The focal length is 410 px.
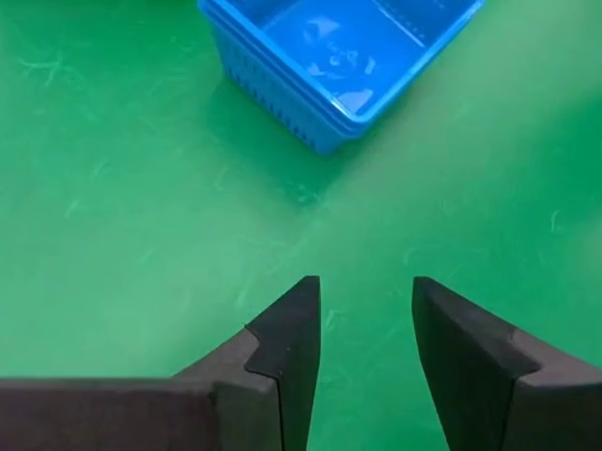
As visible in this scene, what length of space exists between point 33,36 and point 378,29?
22.5cm

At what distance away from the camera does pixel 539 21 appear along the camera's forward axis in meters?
0.367

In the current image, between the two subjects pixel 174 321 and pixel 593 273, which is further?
pixel 593 273

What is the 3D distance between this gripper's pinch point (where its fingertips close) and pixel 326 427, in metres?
0.143

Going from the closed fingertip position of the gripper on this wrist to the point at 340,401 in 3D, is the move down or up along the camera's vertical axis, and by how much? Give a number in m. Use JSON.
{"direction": "down", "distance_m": 0.079}

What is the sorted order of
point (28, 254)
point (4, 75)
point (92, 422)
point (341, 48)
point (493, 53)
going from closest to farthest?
point (92, 422)
point (28, 254)
point (4, 75)
point (341, 48)
point (493, 53)

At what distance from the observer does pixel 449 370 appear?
0.255ft

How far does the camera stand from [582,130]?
337 millimetres

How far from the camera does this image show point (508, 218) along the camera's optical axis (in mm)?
290

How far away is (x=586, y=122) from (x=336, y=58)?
0.775 ft

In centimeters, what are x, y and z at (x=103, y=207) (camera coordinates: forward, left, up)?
(23.0, 10.8, 1.0)

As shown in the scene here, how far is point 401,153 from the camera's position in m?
0.286

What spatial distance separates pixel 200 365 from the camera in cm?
6.4

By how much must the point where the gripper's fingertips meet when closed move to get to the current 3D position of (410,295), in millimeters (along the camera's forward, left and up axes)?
(145, -52, -24)

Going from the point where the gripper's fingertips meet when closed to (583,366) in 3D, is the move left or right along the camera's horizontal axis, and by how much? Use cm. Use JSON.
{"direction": "right", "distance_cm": 2.4}

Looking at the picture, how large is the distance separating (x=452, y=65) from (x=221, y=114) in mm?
193

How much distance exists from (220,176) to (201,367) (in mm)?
198

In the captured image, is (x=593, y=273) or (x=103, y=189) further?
(x=593, y=273)

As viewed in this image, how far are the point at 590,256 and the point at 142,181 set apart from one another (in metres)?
0.323

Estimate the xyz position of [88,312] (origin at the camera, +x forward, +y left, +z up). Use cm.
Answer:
(21.3, 10.8, -4.4)

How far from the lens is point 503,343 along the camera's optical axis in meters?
0.065

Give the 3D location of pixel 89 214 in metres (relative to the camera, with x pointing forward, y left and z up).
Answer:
(0.227, 0.114, 0.006)

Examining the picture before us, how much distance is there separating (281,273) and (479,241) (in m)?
0.143

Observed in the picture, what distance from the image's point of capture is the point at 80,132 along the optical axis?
0.241 meters

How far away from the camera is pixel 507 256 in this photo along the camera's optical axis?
11.01 inches

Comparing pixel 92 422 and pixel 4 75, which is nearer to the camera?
pixel 92 422

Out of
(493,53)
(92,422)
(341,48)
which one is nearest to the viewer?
(92,422)
